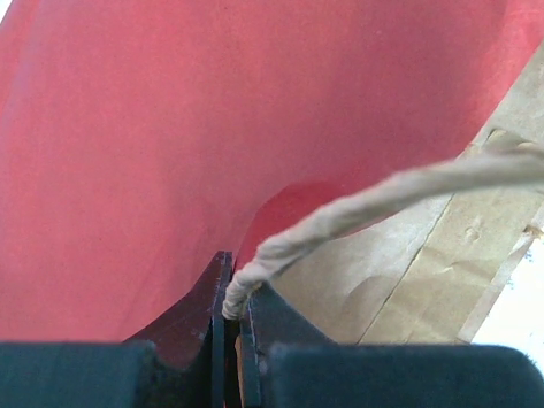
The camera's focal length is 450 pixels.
1. How far is the red paper bag located at (219, 97) from me, looking through this camera? No need to be exact.
Approx. 20 centimetres
2. the depth at the spot at pixel (434, 314)? No need to be exact.
Approx. 26 centimetres
3. How far away from the viewer does the spot at pixel (183, 198) sit? No need to be exact.
Approx. 20 centimetres
4. distance from camera to the spot at pixel (258, 316)? No need to be exact.
Approx. 9 centimetres
5. If I drew a straight line from the red paper bag located at (219, 97) to the spot at pixel (321, 301), how long would it be? No need to be exact.
Approx. 15 centimetres
6. How far do you reckon the spot at pixel (511, 23) is from the spot at pixel (258, 316)? No need to be exact.
Approx. 16 centimetres
7. Which object has the greater depth, the spot at pixel (321, 301) or the spot at pixel (185, 278)?
The spot at pixel (321, 301)
8. Which has the larger distance to the camera, the spot at pixel (511, 23) or the spot at pixel (47, 54)?
The spot at pixel (47, 54)
